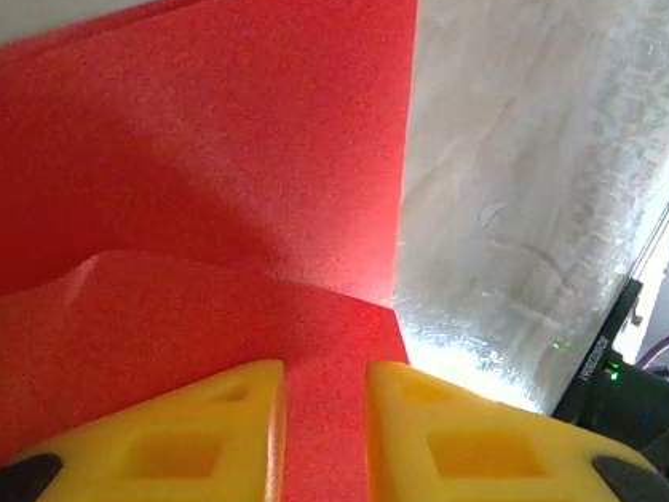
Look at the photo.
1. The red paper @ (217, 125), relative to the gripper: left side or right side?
Left.
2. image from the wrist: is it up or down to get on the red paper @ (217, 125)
Up.
